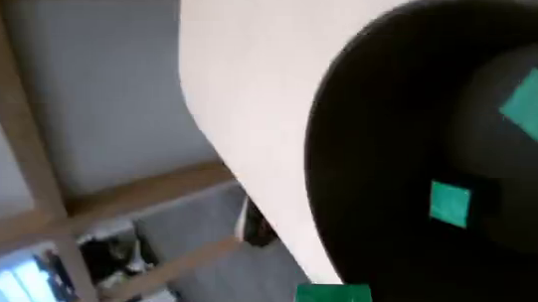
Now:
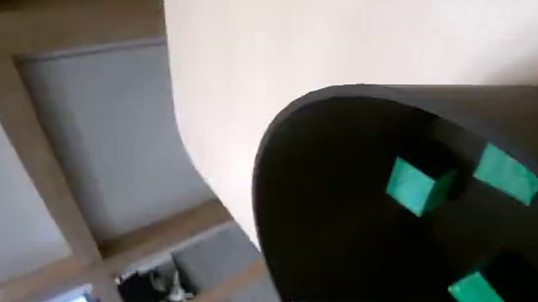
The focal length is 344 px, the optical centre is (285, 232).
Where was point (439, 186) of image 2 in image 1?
moved
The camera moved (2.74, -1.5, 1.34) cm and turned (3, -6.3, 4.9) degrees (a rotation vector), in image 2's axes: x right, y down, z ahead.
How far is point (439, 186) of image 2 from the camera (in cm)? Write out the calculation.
Match in image 1: it moved, so can't triangulate
Depth ≈ 14.3 cm
